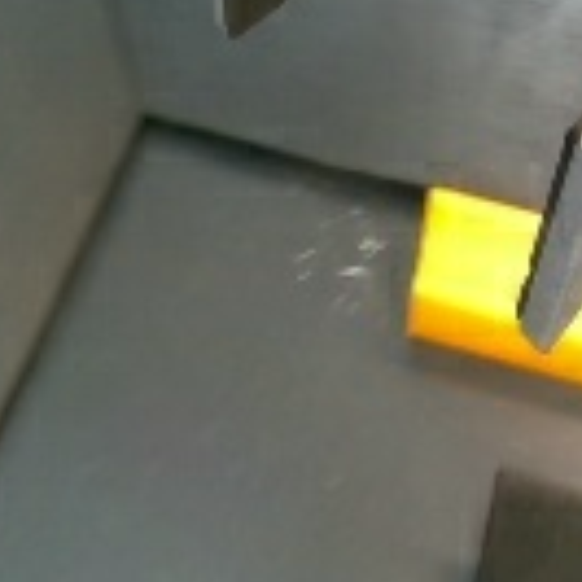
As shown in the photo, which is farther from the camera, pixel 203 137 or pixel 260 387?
pixel 203 137

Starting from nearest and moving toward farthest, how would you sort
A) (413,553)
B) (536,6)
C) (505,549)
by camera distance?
(505,549) → (413,553) → (536,6)

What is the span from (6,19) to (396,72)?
18.5cm

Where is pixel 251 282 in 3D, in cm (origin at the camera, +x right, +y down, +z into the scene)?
(-1.8, -0.3, 33.3)

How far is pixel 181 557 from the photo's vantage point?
0.275 meters

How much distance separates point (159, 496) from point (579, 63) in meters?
0.243

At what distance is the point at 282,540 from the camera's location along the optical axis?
0.277 meters

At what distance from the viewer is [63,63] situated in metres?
0.343

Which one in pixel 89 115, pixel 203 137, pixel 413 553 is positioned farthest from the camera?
pixel 203 137

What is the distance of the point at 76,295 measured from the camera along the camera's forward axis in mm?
333

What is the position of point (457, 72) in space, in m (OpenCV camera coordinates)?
(0.082, -0.081, 0.331)

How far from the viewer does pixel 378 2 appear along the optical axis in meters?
0.336

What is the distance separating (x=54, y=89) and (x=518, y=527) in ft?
0.845

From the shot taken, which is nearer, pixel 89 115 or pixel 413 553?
pixel 413 553

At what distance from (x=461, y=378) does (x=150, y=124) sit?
197 mm

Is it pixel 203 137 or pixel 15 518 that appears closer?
pixel 15 518

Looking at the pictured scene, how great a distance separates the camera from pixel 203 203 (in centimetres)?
35.5

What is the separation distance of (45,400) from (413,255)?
0.177 metres

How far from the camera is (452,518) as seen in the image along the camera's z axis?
27.6cm

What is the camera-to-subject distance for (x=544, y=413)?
29.5 centimetres

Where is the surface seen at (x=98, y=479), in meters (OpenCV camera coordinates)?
(-0.079, 0.059, 0.292)

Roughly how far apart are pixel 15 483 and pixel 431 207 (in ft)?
0.662

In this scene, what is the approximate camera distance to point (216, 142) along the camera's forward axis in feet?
1.227
